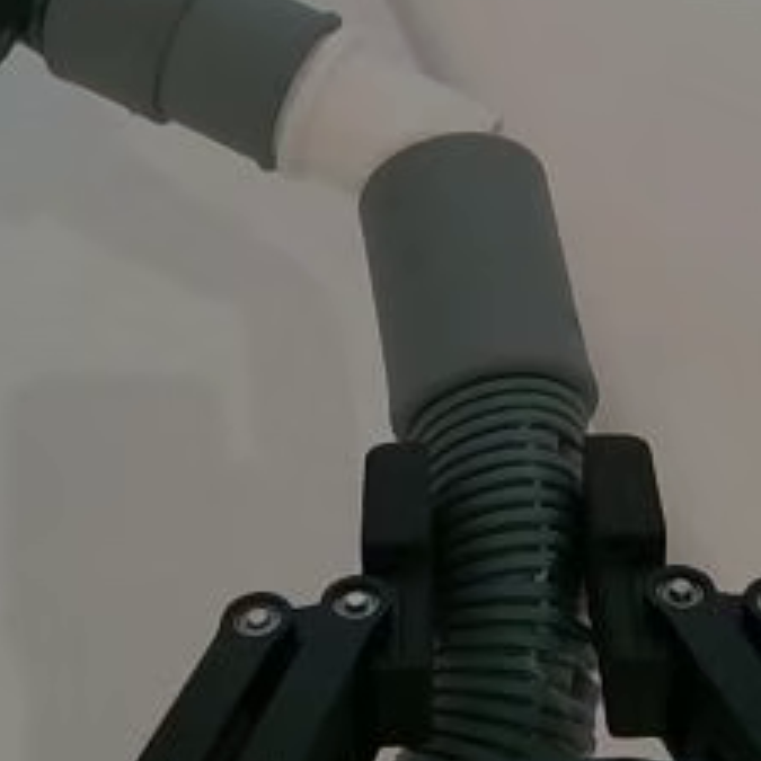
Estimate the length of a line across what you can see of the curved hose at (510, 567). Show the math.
Real span ≈ 1.7 cm
Edge pixels: (441, 569), (579, 566)
Apparent span = √((579 - 441)² + (569 - 566)²) = 138 px
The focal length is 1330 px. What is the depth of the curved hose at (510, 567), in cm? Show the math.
Distance from the camera = focal length · real span / apparent span = 1330 · 1.7 / 138 = 16.4 cm
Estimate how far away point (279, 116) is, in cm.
18.5
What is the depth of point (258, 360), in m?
0.33
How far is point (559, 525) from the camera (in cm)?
16.4
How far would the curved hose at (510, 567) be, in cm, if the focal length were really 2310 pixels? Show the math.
Distance from the camera = focal length · real span / apparent span = 2310 · 1.7 / 138 = 28.5 cm
